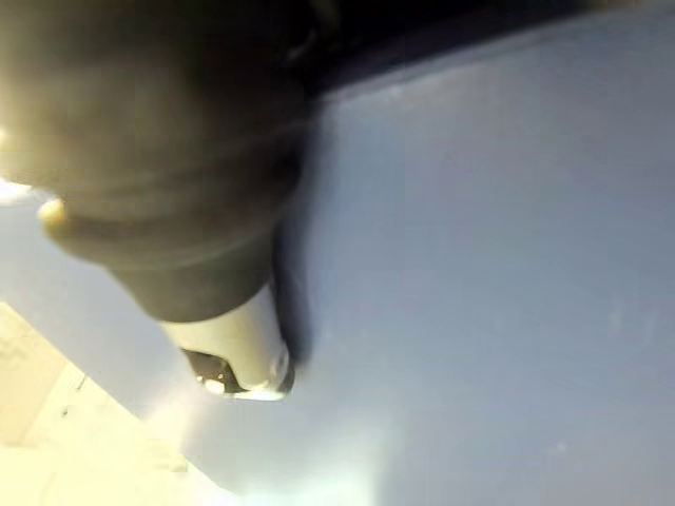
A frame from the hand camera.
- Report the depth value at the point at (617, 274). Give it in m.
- 0.069 m
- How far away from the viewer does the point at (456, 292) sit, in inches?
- 3.1 in
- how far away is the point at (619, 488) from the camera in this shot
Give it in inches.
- 4.5 in
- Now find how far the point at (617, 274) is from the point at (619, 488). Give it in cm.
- 10.2 cm
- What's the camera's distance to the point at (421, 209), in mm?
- 67 mm
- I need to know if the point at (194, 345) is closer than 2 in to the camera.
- no
